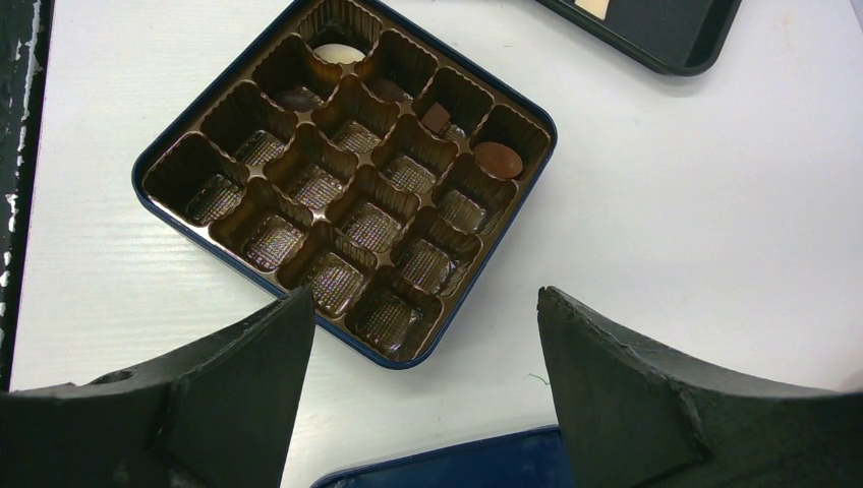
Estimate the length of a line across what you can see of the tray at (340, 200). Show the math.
Actual size ≈ 18.2 cm
Edge pixels: (220, 76), (488, 255)
Size in the image = √((488 - 220)² + (255 - 76)²) = 322 px
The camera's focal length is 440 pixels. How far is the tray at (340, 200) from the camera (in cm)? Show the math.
Depth = focal length × actual size / size in the image = 440 × 18.2 / 322 = 24.9 cm
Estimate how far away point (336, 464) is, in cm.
25.7
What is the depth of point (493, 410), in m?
0.280
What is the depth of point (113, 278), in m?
0.263
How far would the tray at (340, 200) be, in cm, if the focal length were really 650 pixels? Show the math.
Depth = focal length × actual size / size in the image = 650 × 18.2 / 322 = 36.7 cm
